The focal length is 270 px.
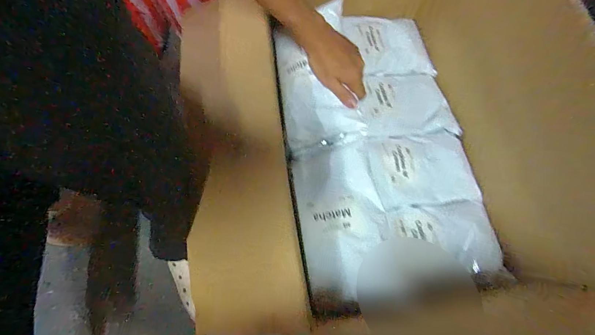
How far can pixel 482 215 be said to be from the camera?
473 millimetres

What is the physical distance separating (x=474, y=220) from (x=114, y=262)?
70.7cm

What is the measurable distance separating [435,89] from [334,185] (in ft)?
1.021

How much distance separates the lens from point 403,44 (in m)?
0.577

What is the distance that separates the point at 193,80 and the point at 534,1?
0.618 m

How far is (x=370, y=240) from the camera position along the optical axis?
40.6 cm

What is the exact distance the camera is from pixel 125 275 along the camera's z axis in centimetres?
58.8

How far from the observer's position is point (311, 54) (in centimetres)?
45.1

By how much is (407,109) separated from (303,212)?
292mm

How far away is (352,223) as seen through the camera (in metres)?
0.418

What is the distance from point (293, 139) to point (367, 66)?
0.217m

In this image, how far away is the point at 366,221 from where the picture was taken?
1.375 feet

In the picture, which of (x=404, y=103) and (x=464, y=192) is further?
(x=404, y=103)

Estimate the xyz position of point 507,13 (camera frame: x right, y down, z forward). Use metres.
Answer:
(0.386, -0.282, 0.505)

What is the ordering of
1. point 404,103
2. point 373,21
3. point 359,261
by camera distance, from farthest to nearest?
point 373,21
point 404,103
point 359,261

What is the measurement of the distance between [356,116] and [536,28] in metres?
0.393

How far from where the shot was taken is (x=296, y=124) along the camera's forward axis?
502 millimetres

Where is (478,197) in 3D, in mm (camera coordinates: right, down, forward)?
(321, 53, 487)

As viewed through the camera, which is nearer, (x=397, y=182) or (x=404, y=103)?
(x=397, y=182)

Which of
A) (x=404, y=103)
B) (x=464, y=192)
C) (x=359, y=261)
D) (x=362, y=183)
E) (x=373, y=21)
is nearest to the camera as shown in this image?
(x=359, y=261)

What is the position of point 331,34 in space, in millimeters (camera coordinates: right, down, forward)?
(56, -218, 451)

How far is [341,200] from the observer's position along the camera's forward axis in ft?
1.429

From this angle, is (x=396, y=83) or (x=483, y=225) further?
(x=396, y=83)
